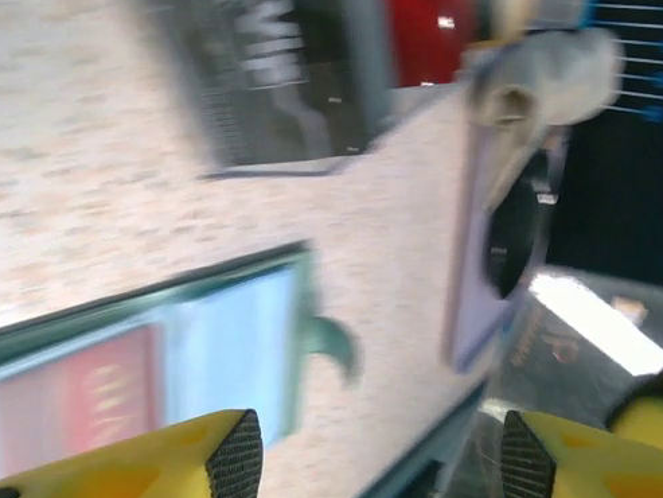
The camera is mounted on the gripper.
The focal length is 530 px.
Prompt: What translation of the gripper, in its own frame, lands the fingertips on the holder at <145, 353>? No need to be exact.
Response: left 8cm; down 5cm; forward 8cm

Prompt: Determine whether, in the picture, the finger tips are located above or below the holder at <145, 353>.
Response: below

